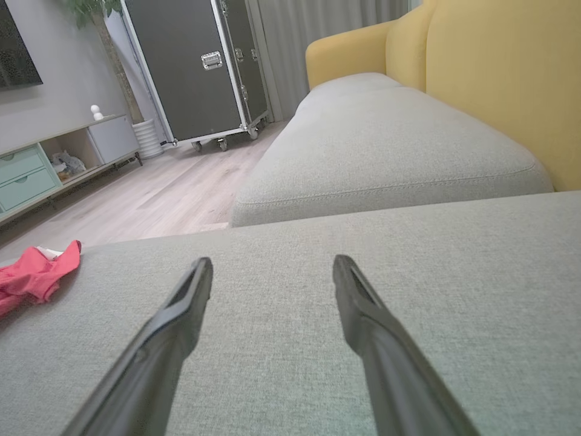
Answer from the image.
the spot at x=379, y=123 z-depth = 0.766 m
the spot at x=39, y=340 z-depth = 0.234 m
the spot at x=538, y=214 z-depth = 0.290 m
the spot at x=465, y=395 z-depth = 0.143 m
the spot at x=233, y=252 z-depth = 0.312 m
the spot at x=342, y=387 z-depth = 0.155 m
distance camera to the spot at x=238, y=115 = 2.522 m
